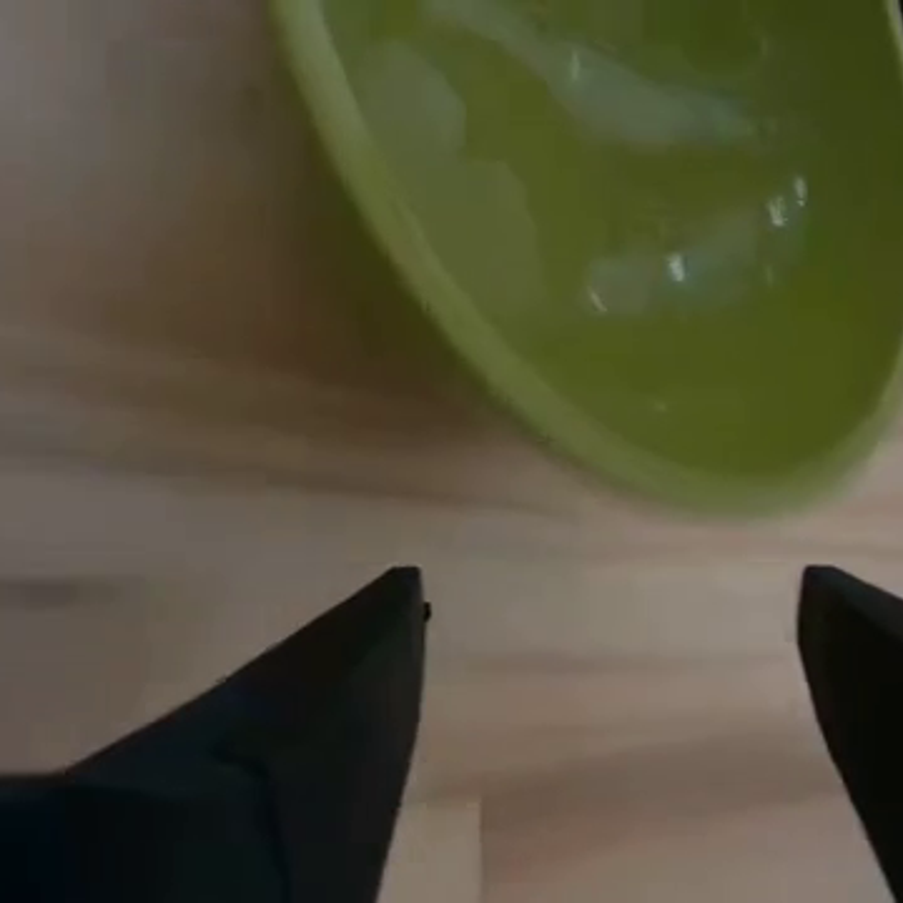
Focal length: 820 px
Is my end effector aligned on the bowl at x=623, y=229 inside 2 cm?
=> No
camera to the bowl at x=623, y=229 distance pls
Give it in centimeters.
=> 23.5
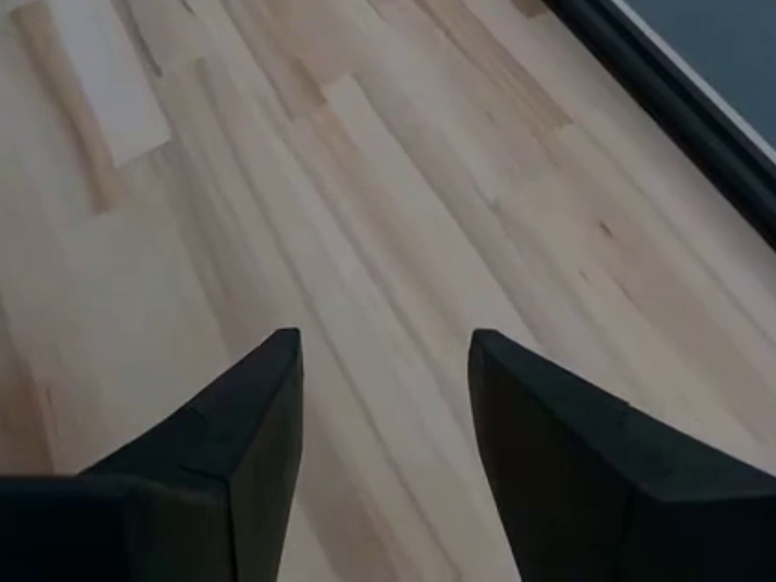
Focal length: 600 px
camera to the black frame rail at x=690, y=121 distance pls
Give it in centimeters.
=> 33.3
